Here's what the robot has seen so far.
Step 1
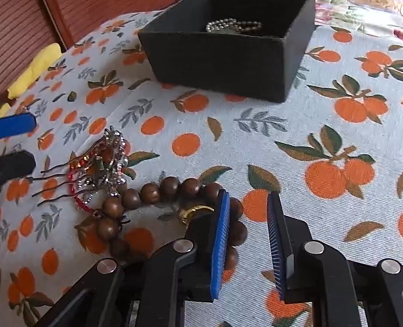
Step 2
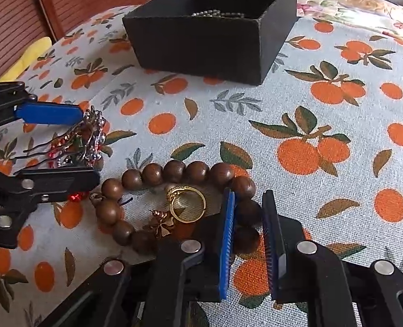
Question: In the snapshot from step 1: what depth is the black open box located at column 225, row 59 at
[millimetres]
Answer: The camera is 167 millimeters from the black open box located at column 225, row 59.

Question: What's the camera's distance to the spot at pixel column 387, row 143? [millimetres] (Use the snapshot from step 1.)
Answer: 135 millimeters from the camera.

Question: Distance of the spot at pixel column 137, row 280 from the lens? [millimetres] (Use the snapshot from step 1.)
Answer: 72 millimeters or so.

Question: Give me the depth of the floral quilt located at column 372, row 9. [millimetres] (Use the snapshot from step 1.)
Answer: It's 746 millimeters away.

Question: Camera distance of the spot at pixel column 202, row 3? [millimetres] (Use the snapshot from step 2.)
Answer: I'd say 262 millimeters.

